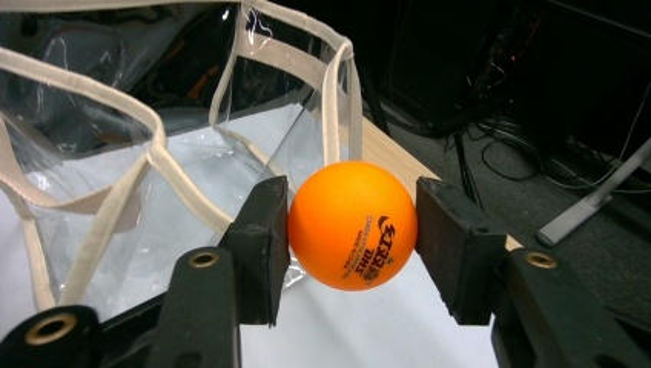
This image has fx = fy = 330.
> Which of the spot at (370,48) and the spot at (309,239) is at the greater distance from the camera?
the spot at (370,48)
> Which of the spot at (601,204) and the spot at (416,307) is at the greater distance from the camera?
the spot at (601,204)
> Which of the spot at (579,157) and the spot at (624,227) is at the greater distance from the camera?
the spot at (579,157)
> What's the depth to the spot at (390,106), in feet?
5.6 ft
